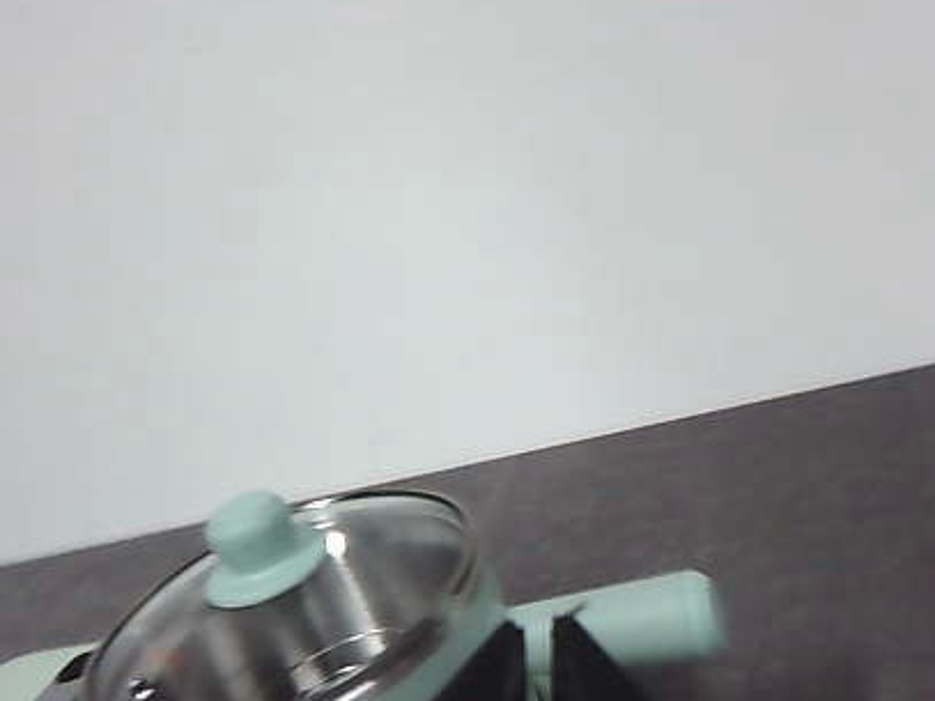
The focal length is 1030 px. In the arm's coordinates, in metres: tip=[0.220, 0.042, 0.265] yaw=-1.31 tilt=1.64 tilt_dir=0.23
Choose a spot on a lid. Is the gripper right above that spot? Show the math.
Lid: pixel (283, 619)
Going straight down, the gripper lands: below the image
Gap right in the image ≈ -0.130 m
Gap up in the image ≈ 0.239 m
Image right, in the arm's axes = (cos(yaw), sin(yaw)) = (cos(-1.31), sin(-1.31)) = (0.258, -0.966)
Image up, in the arm's axes = (-sin(yaw), cos(yaw)) = (0.966, 0.258)
Move = gap right × image right + gap up × image up = -0.130 × (0.258, -0.966) + 0.239 × (0.966, 0.258) = (0.197, 0.187) m
New position = tip + move = (0.220, 0.042) + (0.197, 0.187) = (0.417, 0.229) m
Length of the move = √(0.197² + 0.187²) = 0.272 m
Lined up (within 0.02 m)? 0.272 ≥ 0.02, so no
